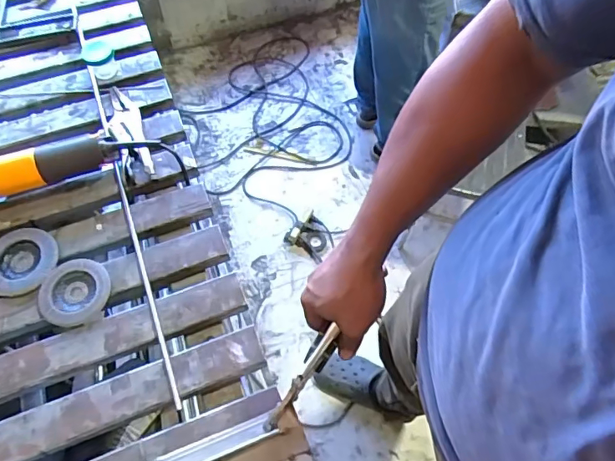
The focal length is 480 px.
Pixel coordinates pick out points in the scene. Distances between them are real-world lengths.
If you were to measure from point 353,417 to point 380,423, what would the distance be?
7.5 centimetres

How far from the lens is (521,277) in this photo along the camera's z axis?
0.326 meters

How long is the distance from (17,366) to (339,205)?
123.1 centimetres

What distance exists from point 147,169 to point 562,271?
565mm

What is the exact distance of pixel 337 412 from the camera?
53.57 inches

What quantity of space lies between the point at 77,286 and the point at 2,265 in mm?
106

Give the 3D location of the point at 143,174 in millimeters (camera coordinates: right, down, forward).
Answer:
(-241, -84, 694)

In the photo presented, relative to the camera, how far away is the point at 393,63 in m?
1.236

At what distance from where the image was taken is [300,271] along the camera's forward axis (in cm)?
155.2

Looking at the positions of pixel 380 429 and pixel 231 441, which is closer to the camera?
pixel 231 441

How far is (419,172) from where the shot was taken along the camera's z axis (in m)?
0.451

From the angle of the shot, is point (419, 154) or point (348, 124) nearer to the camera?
point (419, 154)

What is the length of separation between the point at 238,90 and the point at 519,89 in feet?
5.312

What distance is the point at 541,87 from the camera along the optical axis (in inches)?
16.60

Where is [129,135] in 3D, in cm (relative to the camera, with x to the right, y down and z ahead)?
(-27.1, -14.5, 71.6)

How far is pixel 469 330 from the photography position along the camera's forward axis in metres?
0.357

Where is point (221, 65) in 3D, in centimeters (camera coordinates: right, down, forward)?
(-36.2, -69.0, 195.6)

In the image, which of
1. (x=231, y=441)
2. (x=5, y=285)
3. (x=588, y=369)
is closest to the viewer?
(x=588, y=369)

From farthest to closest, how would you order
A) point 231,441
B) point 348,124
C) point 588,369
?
point 348,124 > point 231,441 > point 588,369

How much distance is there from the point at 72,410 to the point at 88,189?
30.1 centimetres

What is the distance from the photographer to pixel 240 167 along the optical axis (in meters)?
1.736

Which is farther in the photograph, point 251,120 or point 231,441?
point 251,120

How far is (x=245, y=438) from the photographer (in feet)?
1.746
